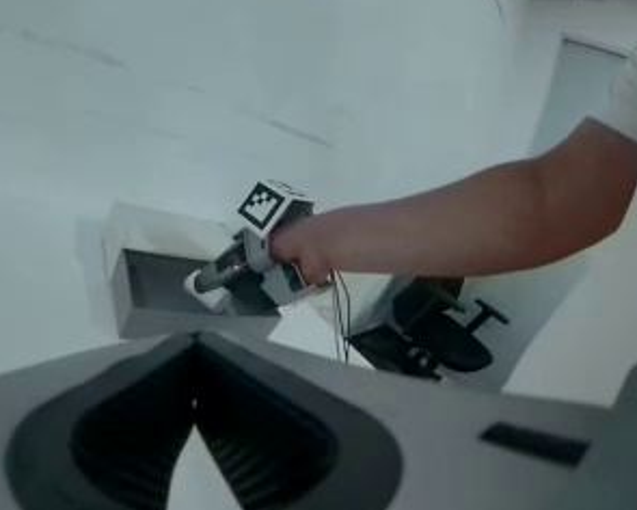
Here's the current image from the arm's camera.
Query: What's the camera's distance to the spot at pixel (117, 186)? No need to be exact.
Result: Approximately 55cm
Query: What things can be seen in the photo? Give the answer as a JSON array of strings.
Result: ["person's arm", "hand-held gripper", "black-and-white marker", "open grey box", "white object", "black chair", "cables", "white wall", "black gripper jaws"]
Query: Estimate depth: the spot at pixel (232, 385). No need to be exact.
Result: Approximately 9cm
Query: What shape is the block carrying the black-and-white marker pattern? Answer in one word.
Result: Cube
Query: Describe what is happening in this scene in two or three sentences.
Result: A person's arm reaches in from the right, holding a hand-held gripper device with a black-and-white marker on it. The tip of the device is at an open grey box, with a white object at its end. A black chair stands in the background, and the dark jaws of another gripper fill the bottom of the view.
